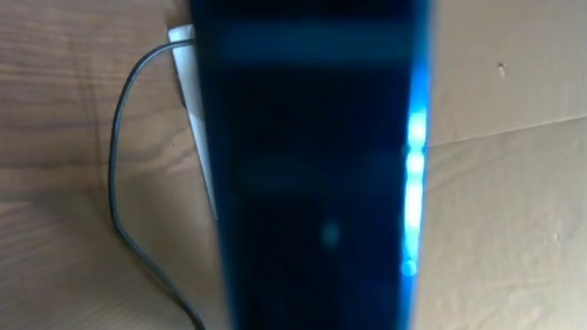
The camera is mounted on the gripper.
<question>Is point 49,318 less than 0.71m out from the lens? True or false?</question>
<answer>True.</answer>
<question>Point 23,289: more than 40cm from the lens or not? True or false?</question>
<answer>False.</answer>
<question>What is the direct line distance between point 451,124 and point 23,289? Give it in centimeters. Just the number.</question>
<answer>71.8</answer>
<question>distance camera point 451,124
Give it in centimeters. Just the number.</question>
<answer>81.0</answer>
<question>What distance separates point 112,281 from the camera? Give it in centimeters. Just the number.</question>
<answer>34.2</answer>
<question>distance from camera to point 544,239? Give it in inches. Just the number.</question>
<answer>30.2</answer>
